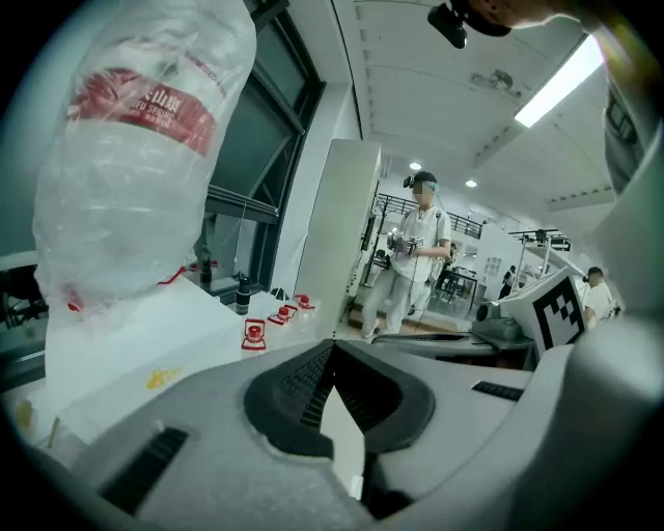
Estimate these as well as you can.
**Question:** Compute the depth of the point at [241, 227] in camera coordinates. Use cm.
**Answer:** 136.3

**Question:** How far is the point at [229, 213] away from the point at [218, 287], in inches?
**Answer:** 24.5

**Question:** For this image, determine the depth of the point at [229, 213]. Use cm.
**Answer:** 81.0

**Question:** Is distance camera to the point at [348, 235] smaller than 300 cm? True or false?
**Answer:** true

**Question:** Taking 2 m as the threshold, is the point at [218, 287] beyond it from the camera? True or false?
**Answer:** false

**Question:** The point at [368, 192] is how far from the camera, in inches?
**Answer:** 43.3

